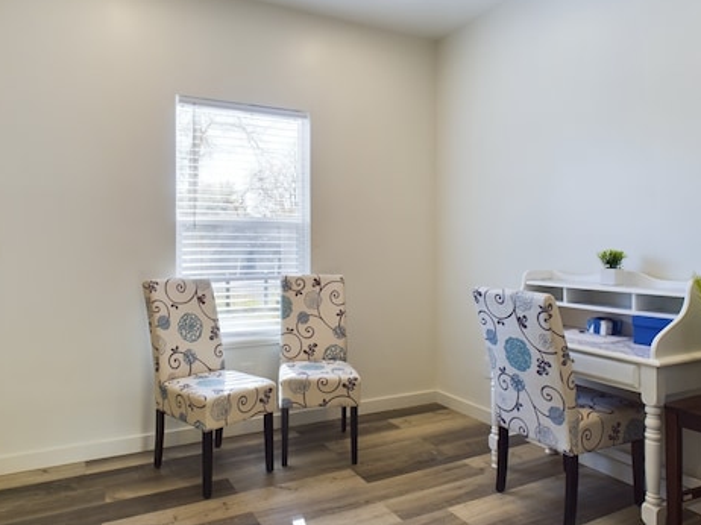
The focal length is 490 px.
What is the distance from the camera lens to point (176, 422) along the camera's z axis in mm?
2858

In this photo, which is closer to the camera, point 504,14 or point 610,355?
point 610,355

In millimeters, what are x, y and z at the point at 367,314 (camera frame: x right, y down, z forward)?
(118, 384, 3556)

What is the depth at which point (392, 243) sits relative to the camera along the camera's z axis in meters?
3.66

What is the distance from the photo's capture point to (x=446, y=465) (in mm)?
2714

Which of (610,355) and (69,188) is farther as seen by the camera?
(69,188)

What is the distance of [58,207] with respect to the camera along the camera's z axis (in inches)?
101

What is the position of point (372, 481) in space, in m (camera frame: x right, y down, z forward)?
(0.11, 1.13, 2.49)

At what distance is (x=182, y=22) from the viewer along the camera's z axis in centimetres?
291

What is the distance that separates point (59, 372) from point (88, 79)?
5.37 ft

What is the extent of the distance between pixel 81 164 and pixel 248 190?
38.5 inches

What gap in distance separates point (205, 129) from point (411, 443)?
7.64ft

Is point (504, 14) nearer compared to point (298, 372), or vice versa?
point (298, 372)

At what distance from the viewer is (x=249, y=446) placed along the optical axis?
2901 mm

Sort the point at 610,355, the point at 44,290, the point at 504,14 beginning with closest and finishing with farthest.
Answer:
the point at 610,355 < the point at 44,290 < the point at 504,14

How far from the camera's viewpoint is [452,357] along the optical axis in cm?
370

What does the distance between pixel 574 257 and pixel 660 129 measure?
76 cm

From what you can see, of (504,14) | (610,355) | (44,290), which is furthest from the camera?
(504,14)

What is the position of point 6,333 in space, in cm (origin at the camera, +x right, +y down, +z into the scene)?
(-182, 37, 245)

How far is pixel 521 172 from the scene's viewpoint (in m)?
3.17

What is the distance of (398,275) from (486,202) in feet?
2.67

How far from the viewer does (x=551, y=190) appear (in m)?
2.98

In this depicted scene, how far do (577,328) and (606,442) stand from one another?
2.54 feet
